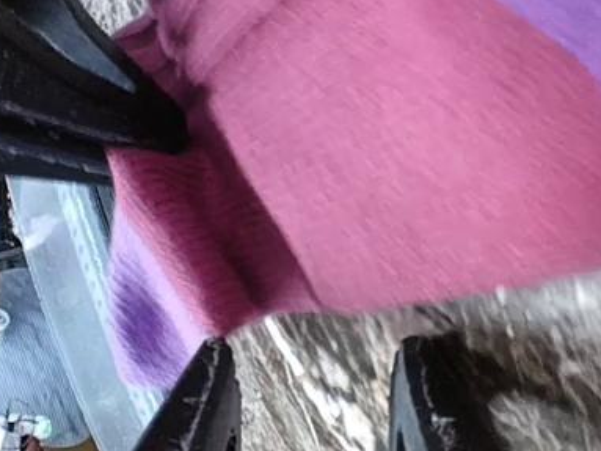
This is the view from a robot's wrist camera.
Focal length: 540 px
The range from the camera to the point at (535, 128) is 51 mm.
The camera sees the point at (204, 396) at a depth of 64 mm.
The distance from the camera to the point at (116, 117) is 95 mm.
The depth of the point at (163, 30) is 103 mm.
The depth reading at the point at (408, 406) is 71 mm.
